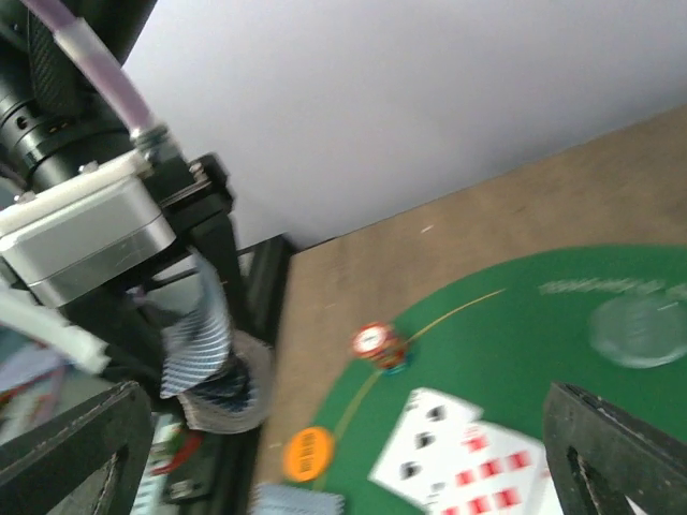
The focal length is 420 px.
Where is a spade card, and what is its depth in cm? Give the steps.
Location: (411, 460)
Edges: (395, 493), (450, 395)
Span in the image = sqrt((450 - 395)^2 + (493 - 395)^2) = 112 px
Real span: about 8.8 cm
Depth = focal length * real span / span in the image = 420 * 8.8 / 112 = 33.0 cm
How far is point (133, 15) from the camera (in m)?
0.164
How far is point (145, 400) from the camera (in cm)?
9.3
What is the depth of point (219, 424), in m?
0.170
